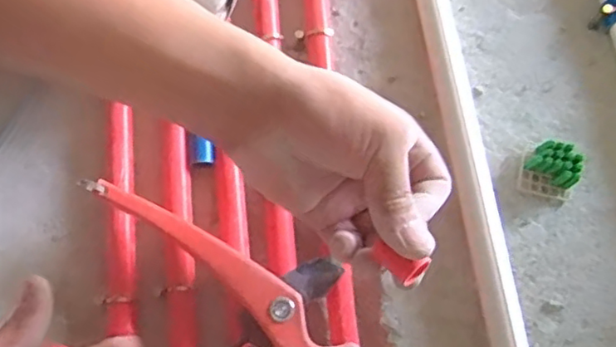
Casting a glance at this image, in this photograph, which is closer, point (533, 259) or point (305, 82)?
point (305, 82)

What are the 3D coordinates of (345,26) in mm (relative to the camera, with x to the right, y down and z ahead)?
(33, -128, 527)

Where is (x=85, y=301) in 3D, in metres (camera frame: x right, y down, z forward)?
(-0.164, 0.094, 0.445)

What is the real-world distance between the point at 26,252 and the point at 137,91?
0.698 feet

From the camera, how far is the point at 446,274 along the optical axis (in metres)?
0.460

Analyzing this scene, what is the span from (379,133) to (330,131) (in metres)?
0.025

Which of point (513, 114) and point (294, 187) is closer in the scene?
point (294, 187)

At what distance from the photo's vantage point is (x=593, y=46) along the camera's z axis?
1.714 feet

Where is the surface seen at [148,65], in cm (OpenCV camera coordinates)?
(-8.2, -5.6, 31.1)

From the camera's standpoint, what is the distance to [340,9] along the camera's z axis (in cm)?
52.7

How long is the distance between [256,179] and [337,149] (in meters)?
0.053

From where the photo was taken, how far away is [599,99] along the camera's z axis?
0.506m

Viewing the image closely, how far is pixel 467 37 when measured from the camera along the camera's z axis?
0.527 m

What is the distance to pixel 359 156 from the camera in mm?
310

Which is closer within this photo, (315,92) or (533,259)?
(315,92)

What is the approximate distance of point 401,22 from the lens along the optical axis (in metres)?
0.529

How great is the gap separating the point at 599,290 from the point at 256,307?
258 mm

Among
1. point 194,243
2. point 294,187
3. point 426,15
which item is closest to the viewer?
point 294,187

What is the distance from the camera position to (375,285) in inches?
17.93

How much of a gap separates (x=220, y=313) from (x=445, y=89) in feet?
0.821

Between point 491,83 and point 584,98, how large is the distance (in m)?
0.078

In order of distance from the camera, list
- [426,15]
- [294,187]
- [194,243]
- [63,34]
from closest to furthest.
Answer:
[63,34], [294,187], [194,243], [426,15]

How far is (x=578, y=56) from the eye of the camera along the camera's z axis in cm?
52.0
